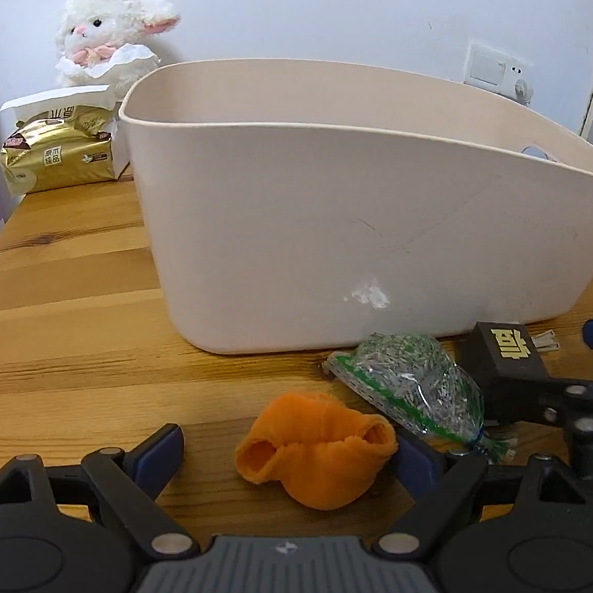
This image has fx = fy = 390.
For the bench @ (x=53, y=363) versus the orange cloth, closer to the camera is the orange cloth.
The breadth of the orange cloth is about 4.8 cm.
